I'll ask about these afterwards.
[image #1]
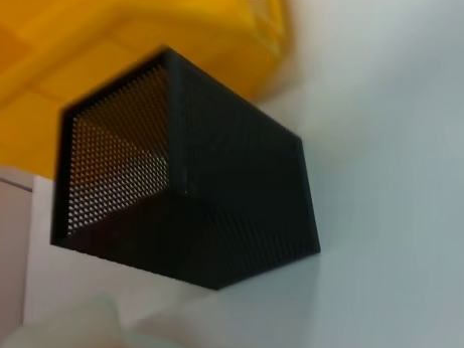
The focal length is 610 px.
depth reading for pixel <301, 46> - 371 mm
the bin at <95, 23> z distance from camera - 303 mm
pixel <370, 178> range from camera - 304 mm
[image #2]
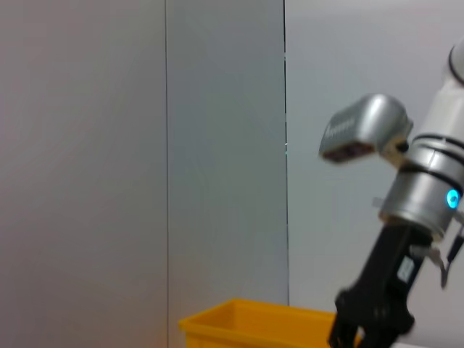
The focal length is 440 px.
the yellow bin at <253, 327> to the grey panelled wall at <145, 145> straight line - 315 mm
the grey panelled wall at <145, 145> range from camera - 611 mm
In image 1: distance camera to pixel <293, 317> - 305 mm
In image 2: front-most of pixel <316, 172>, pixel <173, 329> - pixel <173, 329>
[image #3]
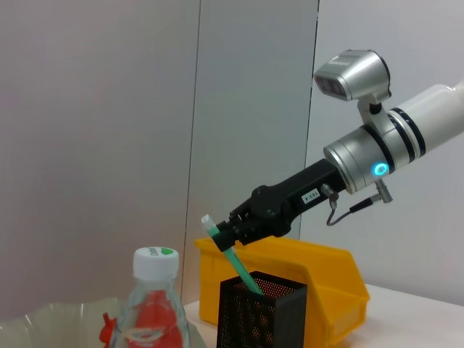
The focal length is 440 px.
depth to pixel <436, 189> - 886 mm
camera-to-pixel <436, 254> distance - 888 mm
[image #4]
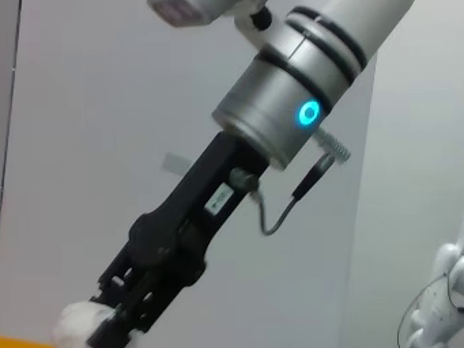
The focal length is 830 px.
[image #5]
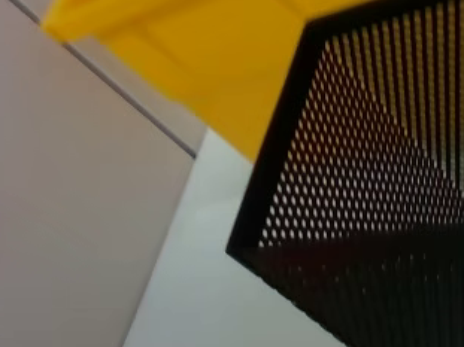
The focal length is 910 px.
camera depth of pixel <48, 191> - 390 mm
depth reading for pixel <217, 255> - 398 mm
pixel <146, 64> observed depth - 348 mm
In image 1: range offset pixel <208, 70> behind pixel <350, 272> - 55 mm
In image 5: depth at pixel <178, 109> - 454 mm
